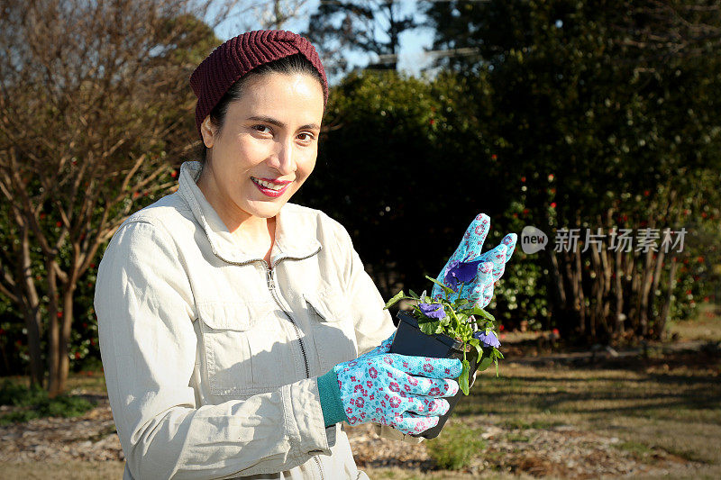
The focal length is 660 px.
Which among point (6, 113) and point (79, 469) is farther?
point (6, 113)

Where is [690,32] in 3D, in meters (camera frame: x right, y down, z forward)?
(3.09, -1.94, 6.21)

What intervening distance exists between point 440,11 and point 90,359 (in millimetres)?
16010

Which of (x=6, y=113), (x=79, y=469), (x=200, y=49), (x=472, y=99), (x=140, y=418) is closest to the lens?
(x=140, y=418)

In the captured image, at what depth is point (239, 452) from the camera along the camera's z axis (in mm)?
1355

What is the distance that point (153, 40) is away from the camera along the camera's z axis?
5.33 meters

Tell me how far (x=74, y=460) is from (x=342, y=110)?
488 cm

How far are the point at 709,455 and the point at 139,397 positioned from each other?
4262 millimetres

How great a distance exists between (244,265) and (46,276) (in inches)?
233

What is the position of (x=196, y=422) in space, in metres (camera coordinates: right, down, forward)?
(-0.33, 0.37, 1.35)

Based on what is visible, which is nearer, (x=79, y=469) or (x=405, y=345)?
(x=405, y=345)

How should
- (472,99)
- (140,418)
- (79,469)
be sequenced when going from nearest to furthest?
(140,418), (79,469), (472,99)

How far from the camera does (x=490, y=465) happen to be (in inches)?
169

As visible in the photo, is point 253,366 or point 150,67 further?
point 150,67

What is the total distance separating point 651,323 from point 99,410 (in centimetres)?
611

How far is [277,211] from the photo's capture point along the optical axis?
1720 mm

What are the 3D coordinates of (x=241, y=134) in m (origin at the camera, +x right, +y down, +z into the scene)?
(-0.29, -0.25, 1.60)

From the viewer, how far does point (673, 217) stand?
7594mm

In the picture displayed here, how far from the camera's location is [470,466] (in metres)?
4.26

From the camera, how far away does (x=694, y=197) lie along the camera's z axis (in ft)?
24.8

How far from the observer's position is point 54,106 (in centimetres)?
530

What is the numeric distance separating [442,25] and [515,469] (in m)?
17.3

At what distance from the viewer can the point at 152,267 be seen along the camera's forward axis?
1.44m
